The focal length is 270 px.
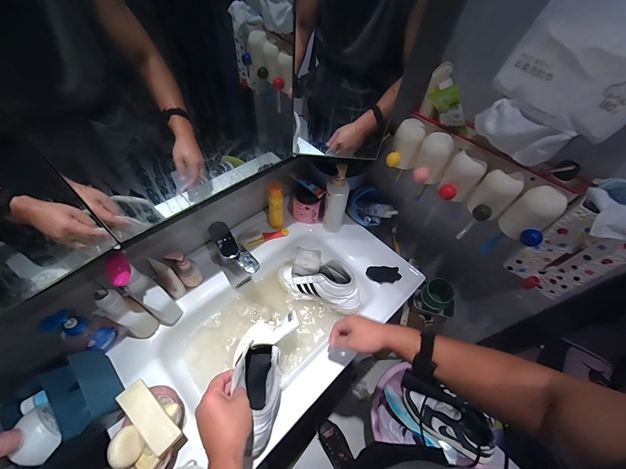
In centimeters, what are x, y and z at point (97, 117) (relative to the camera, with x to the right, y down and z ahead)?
(-62.6, -34.2, 78.8)

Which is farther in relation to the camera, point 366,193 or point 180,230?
point 366,193

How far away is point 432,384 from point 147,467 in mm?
536

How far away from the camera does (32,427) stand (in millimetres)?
472

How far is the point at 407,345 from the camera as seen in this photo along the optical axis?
1.560 ft

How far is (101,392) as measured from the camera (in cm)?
52.5

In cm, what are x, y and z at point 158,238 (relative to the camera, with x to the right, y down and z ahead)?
(-41.0, 1.1, 71.6)

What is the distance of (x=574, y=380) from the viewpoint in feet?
1.097

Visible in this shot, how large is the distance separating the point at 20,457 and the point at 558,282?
3.498 feet

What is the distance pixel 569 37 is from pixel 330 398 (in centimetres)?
143.8

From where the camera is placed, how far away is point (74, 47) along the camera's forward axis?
2.223 feet

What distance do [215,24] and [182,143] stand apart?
3.453 ft

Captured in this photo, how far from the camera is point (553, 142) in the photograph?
17.09 inches

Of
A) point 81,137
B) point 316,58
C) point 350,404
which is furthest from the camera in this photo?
point 350,404

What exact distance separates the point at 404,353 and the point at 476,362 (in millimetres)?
110

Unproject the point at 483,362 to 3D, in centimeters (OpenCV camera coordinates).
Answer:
(26.3, 19.8, 41.6)

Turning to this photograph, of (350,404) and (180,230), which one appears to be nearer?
(180,230)

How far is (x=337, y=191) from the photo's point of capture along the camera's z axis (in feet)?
2.511

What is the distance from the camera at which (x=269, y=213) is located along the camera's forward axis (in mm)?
845

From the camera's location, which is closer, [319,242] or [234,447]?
[234,447]

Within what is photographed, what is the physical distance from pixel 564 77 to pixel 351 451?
1.433 metres

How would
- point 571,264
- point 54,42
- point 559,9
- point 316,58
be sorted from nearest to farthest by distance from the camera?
1. point 559,9
2. point 571,264
3. point 54,42
4. point 316,58

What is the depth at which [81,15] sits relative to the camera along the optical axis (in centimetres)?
66.8
